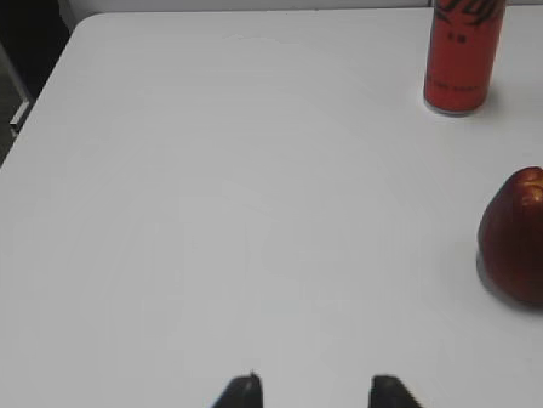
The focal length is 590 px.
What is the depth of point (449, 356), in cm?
36.3
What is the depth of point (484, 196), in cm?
44.7
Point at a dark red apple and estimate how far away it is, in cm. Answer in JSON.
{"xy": [536, 237], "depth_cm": 34.3}
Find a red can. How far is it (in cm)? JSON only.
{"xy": [464, 50], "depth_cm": 46.4}
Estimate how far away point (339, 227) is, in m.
0.43
